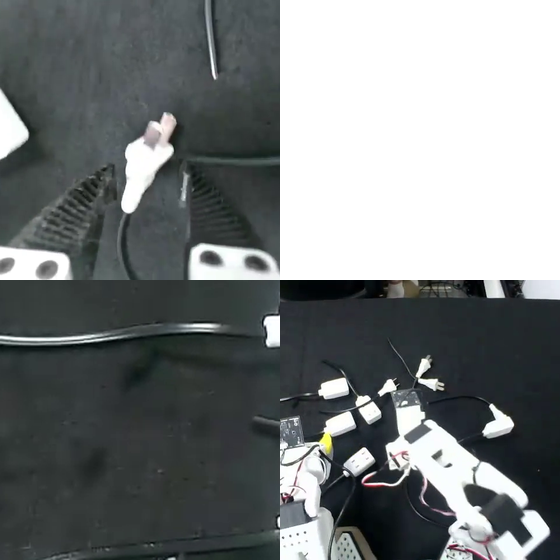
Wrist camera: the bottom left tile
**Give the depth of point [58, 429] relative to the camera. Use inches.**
8.6

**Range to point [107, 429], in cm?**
21.6

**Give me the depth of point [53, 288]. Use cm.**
25.6

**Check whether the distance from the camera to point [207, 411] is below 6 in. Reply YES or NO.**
NO

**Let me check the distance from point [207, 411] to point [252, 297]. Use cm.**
5.8

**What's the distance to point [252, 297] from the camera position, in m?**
0.241

